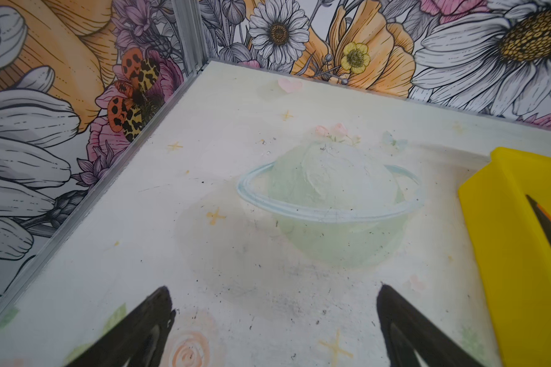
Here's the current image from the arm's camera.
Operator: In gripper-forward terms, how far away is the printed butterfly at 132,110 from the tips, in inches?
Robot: 13.1
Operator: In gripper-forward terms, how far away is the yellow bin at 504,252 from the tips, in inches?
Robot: 3.9
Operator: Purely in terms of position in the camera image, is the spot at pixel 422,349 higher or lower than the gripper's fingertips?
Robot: lower
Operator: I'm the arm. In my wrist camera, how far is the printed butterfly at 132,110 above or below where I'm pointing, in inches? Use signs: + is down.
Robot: -0.9
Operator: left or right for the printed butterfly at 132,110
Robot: left
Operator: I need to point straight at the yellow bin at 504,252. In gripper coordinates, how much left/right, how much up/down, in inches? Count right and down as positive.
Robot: 9.5, 2.9
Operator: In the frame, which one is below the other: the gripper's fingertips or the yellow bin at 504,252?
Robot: the gripper's fingertips
